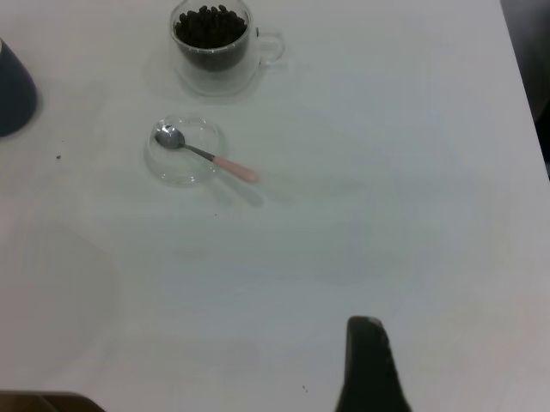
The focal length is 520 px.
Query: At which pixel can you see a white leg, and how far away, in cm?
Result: no white leg in view
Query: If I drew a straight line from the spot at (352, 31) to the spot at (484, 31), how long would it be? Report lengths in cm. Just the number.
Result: 15.5
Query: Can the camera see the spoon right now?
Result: yes
